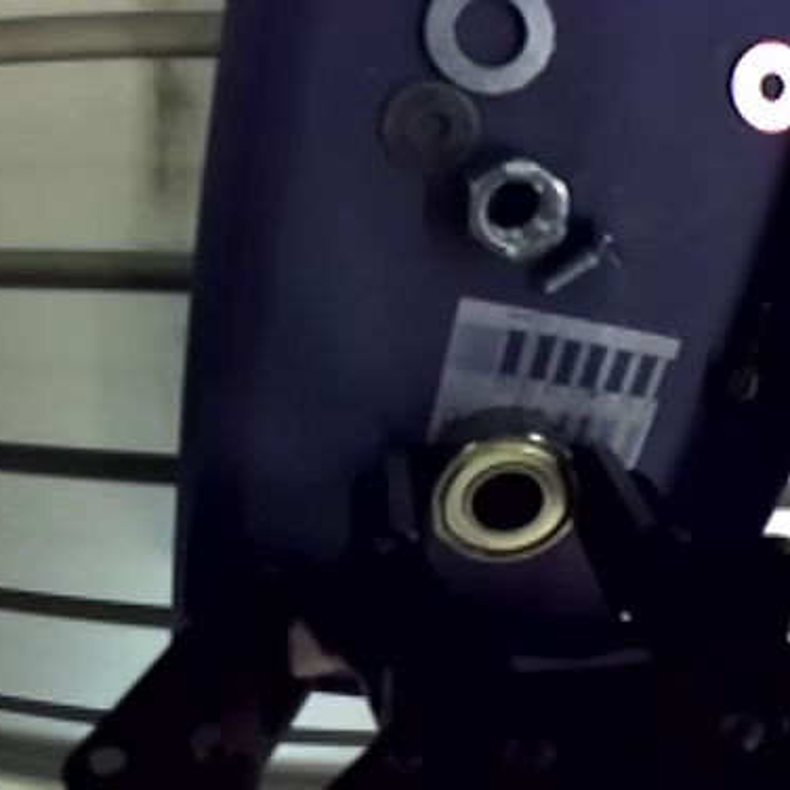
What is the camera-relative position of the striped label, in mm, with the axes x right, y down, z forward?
42, -6, 169

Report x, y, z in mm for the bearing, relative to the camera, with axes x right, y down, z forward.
33, 21, 177

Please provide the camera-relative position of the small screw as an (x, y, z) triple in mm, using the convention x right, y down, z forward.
42, -27, 151

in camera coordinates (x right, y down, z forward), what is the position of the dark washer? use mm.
13, -52, 142

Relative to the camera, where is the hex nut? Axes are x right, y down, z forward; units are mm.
30, -37, 145

